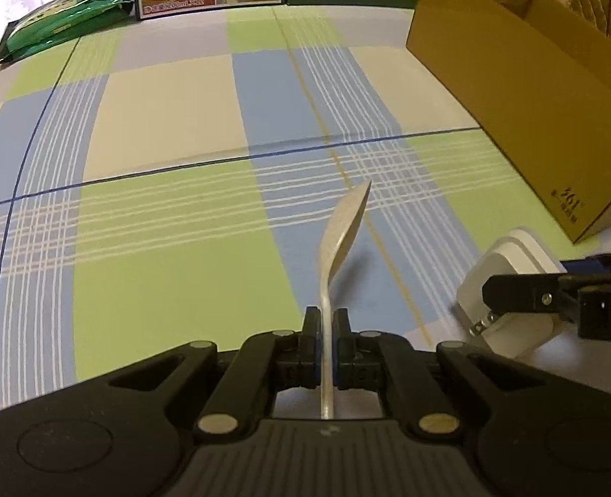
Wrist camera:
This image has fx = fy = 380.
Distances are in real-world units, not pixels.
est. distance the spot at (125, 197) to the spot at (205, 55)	0.22 meters
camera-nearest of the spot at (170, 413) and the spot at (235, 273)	the spot at (170, 413)
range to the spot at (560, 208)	0.28 meters
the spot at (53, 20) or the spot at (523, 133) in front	the spot at (523, 133)
